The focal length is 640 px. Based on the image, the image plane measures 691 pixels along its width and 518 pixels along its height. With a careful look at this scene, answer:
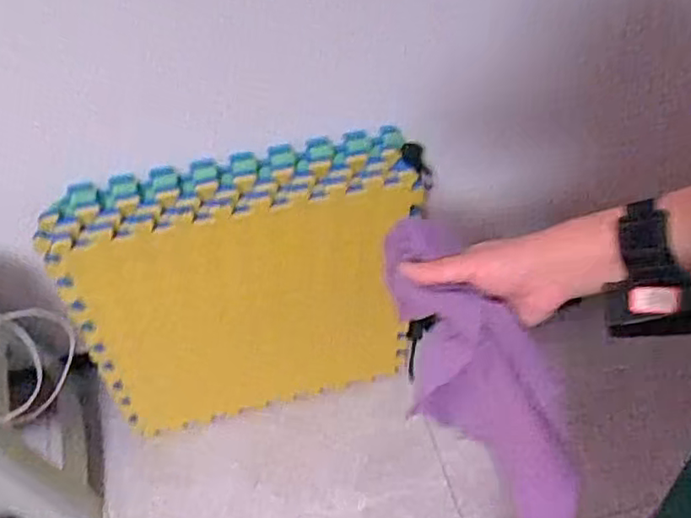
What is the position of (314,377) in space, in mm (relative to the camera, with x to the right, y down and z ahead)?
(-66, 250, 1354)

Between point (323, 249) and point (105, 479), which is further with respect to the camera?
point (105, 479)

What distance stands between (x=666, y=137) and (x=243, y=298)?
81.4cm

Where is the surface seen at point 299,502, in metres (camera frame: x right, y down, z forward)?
(-0.091, 0.481, 1.271)

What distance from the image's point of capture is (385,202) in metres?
1.028

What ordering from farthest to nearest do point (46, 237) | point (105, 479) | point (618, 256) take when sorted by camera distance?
point (105, 479), point (46, 237), point (618, 256)

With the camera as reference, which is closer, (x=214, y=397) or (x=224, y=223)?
(x=224, y=223)

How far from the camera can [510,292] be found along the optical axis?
0.513m

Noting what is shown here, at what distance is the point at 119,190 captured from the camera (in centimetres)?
98.1

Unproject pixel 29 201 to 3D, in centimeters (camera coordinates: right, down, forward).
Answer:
(-50.6, -9.3, 100.3)

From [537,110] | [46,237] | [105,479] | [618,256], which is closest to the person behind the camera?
[618,256]

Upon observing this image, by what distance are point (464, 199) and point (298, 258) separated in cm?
39.8

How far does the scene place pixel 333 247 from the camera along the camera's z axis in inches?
43.07

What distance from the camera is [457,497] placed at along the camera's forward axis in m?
1.288

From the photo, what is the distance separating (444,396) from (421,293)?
0.087m

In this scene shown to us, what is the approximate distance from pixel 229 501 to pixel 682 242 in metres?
1.037

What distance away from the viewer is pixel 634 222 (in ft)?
1.542

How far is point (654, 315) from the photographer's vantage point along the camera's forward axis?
45.1 cm

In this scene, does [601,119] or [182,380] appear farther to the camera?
[182,380]

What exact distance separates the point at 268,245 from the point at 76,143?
33.6 centimetres

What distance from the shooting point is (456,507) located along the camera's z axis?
1.279 m

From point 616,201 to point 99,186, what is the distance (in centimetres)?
99.9

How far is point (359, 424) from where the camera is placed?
136.4 cm
